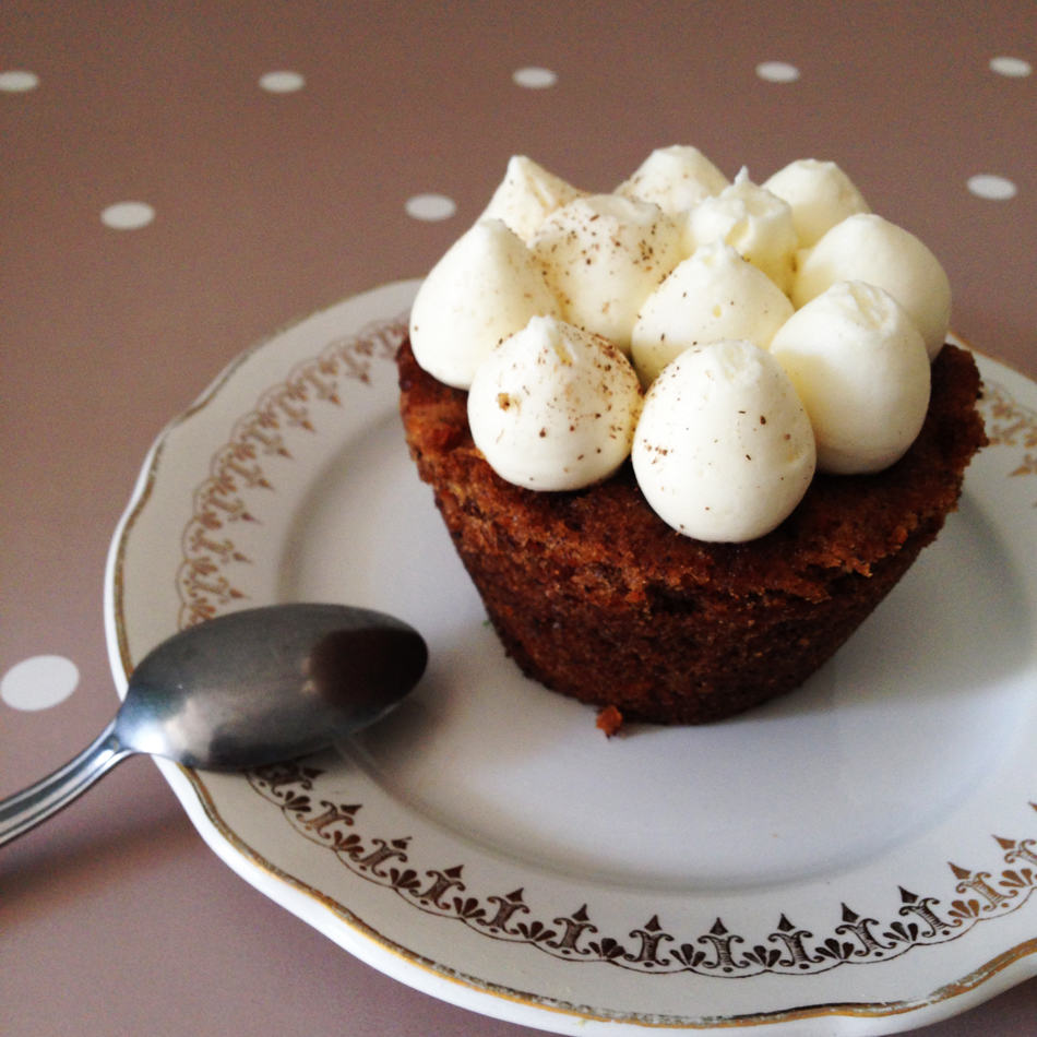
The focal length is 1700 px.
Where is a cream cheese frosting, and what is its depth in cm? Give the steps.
Pixel: (686, 333)
Edge pixels: (410, 324), (939, 346)
Size in pixels = √((939 - 410)² + (346 - 324)²) = 529 px
True size ≈ 6.5 cm
Depth = focal length · true size / size in pixels = 1700 · 6.5 / 529 = 20.9 cm
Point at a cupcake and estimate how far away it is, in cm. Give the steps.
Pixel: (686, 426)
Edge pixels: (489, 614), (900, 229)
Size in pixels = √((900 - 489)² + (614 - 229)²) = 563 px
True size ≈ 7.0 cm
Depth = focal length · true size / size in pixels = 1700 · 7.0 / 563 = 21.1 cm
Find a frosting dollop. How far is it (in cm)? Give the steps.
Pixel: (723, 443)
Edge pixels: (723, 341), (725, 539)
Size in pixels = √((725 - 723)² + (539 - 341)²) = 198 px
True size ≈ 2.3 cm
Depth = focal length · true size / size in pixels = 1700 · 2.3 / 198 = 19.7 cm
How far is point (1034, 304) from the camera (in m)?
0.306
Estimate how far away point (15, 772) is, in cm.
21.9
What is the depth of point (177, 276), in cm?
30.9
